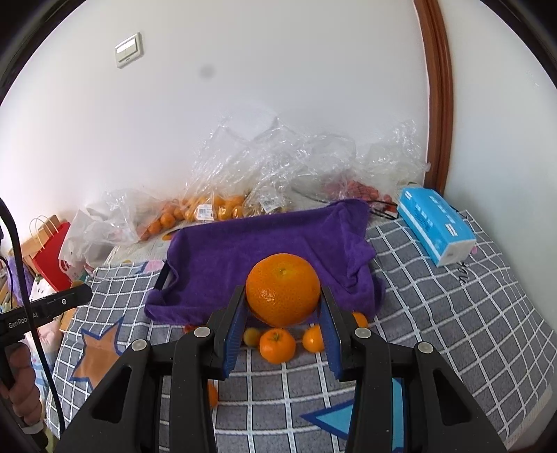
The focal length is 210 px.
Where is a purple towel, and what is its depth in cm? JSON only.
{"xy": [211, 258], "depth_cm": 38.3}
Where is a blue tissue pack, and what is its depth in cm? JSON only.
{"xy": [447, 239], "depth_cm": 25.0}
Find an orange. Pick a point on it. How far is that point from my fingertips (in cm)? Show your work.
Where the fingertips would meet: at (284, 296), depth ≈ 12.9 cm
Orange: at (283, 288), depth ≈ 10.1 cm
Forward = object depth - fingertip depth = 10.1 - 12.9 = -2.8 cm
Right of the fingertips ≈ -0.1 cm
Down from the fingertips ≈ -1.2 cm
Straight-line distance = √(forward² + right² + down²) = √((-2.8)² + (-0.1)² + (-1.2)²) = 3.0 cm
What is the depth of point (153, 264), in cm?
39.6
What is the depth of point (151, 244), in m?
0.45
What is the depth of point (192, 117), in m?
0.43
